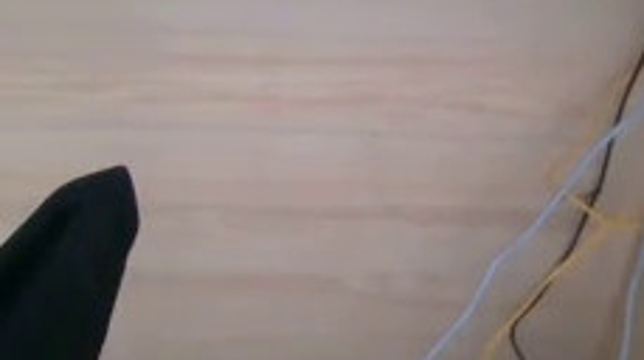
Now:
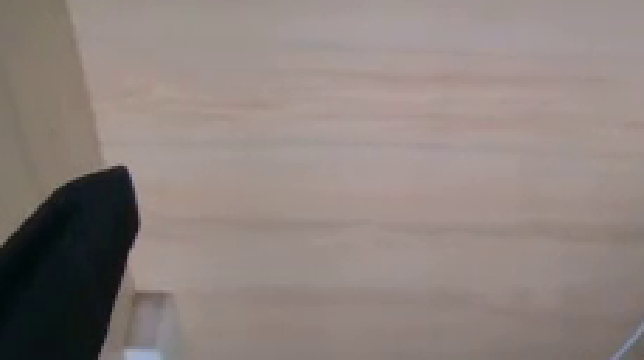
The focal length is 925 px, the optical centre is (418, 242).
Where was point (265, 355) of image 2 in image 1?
[133, 338]
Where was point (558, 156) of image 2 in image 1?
[390, 137]
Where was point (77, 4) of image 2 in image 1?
out of view
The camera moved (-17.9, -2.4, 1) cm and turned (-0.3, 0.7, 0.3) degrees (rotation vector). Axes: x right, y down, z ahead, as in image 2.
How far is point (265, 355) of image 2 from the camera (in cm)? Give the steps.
Match in image 1: (133, 338)
Lens distortion: small
With the camera's turn undone = (133, 338) rotated by (0.3, -0.7, -0.3) degrees = (121, 335)
Parallax in x = 121 − 265 = -144 px
Pixels from centre = 121 − 418 = -297 px
Depth = (focal length × move right − pixels from centre × move ahead) ÷ parallax = (925 × (-17.9) − (-297) × 1) ÷ (-144) = (-16557.5 − (-297)) ÷ (-144) = -16260.5 ÷ (-144) = 112.9 cm
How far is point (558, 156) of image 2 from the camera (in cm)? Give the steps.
Match in image 1: (390, 137)
Lens distortion: small
With the camera's turn undone = (390, 137) rotated by (0.3, -0.7, -0.3) degrees = (378, 132)
Parallax in x = 378 − 558 = -180 px
Pixels from centre = 378 − 418 = -40 px
Depth = (focal length × move right − pixels from centre × move ahead) ÷ parallax = (925 × (-17.9) − (-40) × 1) ÷ (-180) = (-16557.5 − (-40)) ÷ (-180) = -16517.5 ÷ (-180) = 91.8 cm
